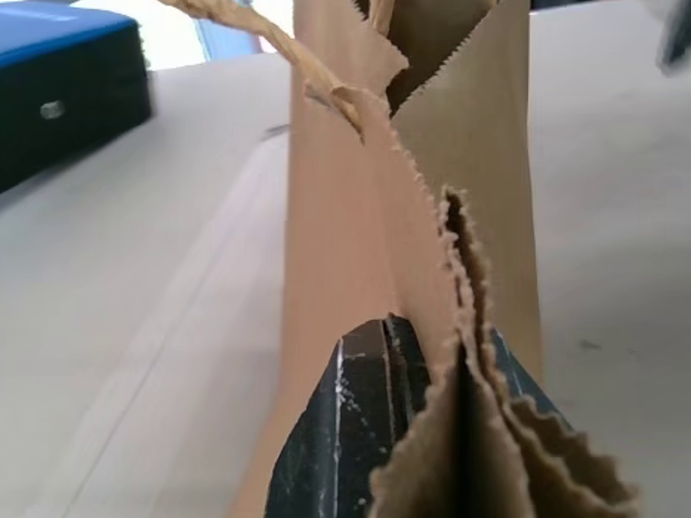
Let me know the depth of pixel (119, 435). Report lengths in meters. Pixel (119, 435) lies at roughly 0.260 meters from the camera.
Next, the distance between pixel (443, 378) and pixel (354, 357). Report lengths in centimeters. Taking depth into account, pixel (443, 378) and pixel (354, 357) are 1.6 centimeters apart.
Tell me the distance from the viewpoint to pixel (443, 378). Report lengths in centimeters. Measured from the camera, pixel (443, 378) is 6.1 centimeters away.
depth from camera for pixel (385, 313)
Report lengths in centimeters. Seen from the camera, pixel (385, 313) lies at a depth of 9.4 centimeters.
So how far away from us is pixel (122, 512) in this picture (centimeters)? From where the picture was taken, pixel (122, 512) is about 22.4 centimeters away.
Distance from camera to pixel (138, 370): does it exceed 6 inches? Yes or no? yes
